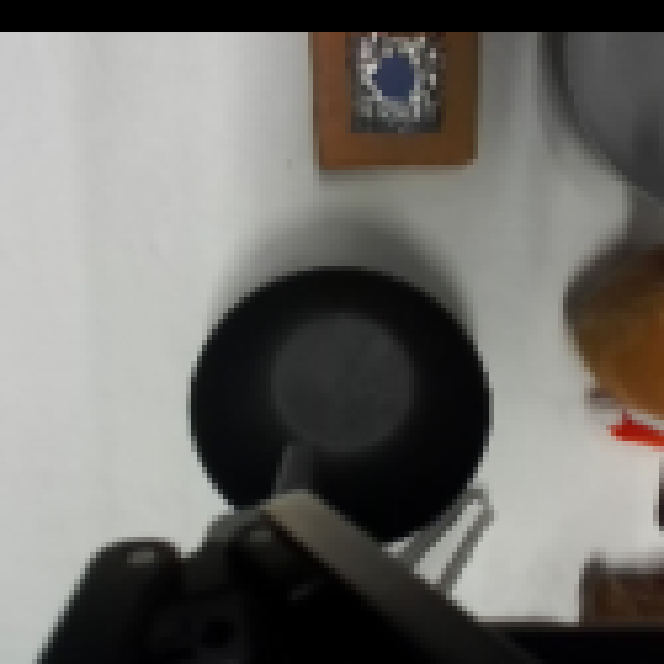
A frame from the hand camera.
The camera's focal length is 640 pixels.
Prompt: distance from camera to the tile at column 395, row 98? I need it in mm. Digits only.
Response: 369

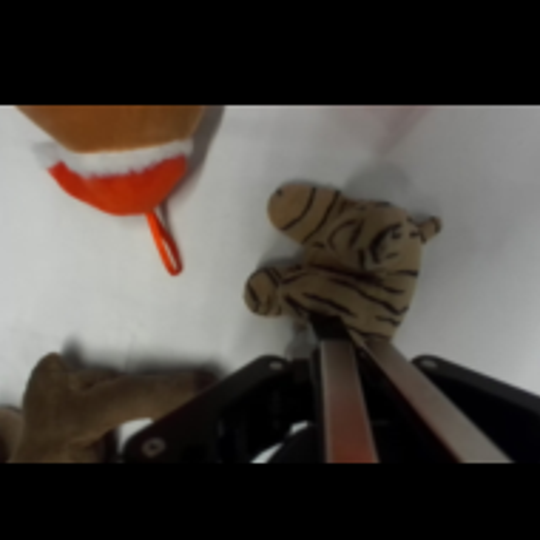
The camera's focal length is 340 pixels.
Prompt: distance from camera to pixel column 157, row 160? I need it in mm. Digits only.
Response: 163

